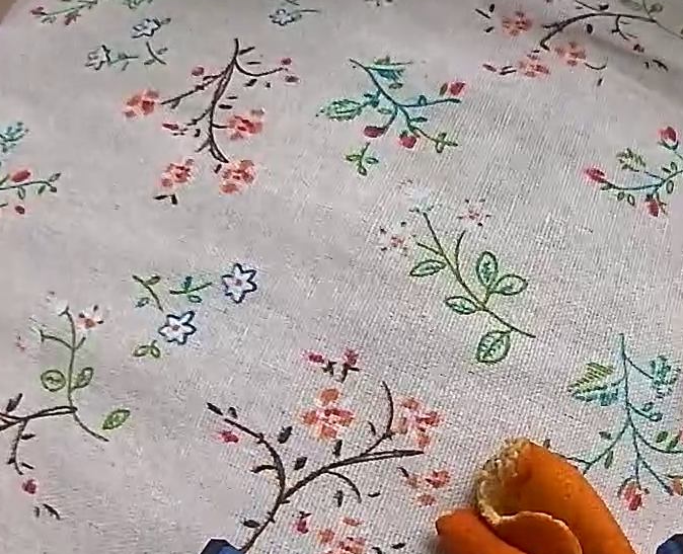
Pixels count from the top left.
What's the extra depth of the floral tablecloth at [260, 204] beyond pixel [404, 523]?
~0.034 meters

0.07 meters — is pixel [395, 268] closer than that to the camera? Return a boolean.
False

does pixel [497, 139] exceed 0.072 meters in distance from the camera
Return a boolean.
True

